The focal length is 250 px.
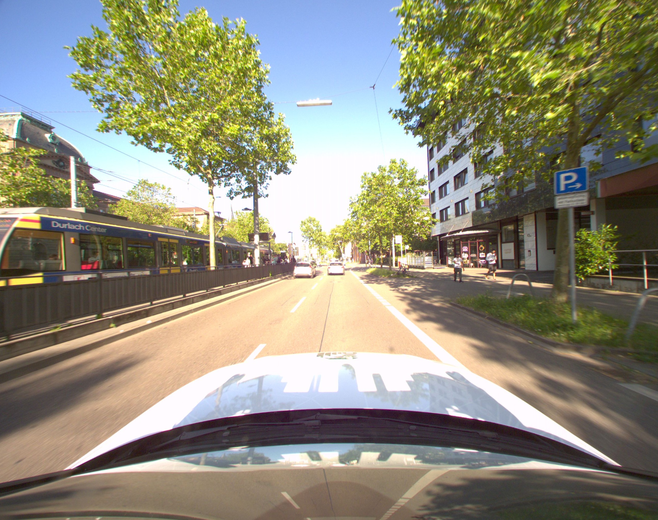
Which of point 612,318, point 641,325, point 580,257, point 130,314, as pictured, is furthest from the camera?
point 580,257

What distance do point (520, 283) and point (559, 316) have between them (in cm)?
842

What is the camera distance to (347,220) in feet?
93.8

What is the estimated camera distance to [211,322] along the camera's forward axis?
6271mm

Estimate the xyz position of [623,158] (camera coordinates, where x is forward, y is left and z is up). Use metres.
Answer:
(3.59, -4.23, 1.45)

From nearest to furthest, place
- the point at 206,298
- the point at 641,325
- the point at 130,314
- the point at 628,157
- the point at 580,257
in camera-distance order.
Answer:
the point at 628,157, the point at 641,325, the point at 130,314, the point at 206,298, the point at 580,257

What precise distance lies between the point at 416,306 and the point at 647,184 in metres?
8.56

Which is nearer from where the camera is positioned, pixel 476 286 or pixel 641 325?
pixel 641 325

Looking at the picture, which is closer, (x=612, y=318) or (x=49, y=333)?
(x=49, y=333)

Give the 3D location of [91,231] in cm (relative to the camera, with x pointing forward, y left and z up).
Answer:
(878, 862, 93)

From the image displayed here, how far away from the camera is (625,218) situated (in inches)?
703

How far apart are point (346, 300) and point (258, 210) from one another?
402 inches

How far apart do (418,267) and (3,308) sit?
102 ft

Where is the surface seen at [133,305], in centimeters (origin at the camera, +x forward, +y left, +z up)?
(606, 492, -114)

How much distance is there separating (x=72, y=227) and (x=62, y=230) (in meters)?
0.33

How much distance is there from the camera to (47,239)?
9.34 metres

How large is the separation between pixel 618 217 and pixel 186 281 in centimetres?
2753

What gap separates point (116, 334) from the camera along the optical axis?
16.4ft

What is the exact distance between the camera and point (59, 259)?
9.77 m

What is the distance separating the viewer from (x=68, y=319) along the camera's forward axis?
456 cm

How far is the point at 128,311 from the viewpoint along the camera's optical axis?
19.9ft

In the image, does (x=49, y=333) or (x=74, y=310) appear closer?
(x=49, y=333)

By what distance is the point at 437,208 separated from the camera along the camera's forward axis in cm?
3291
